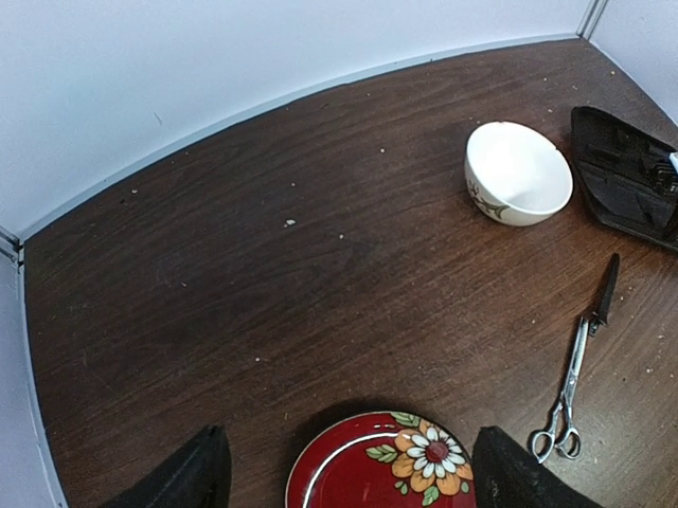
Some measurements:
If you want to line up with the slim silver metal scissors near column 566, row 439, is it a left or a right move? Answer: right
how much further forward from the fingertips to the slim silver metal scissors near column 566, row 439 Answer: 11.6 cm
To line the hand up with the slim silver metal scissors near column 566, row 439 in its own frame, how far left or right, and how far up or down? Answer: 20.7 cm to the right / 17.7 cm down
